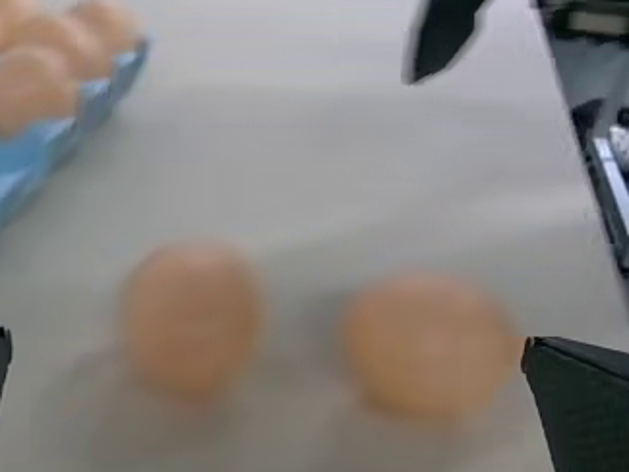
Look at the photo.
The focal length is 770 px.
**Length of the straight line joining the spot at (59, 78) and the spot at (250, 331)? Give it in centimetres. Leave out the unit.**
15.6

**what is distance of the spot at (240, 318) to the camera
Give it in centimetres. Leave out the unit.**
19.6

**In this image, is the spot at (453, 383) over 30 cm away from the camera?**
Nope.

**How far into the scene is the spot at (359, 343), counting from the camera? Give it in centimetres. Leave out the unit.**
20.5

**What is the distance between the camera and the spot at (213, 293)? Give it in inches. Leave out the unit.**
7.6

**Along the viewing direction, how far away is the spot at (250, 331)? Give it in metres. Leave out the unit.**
0.200

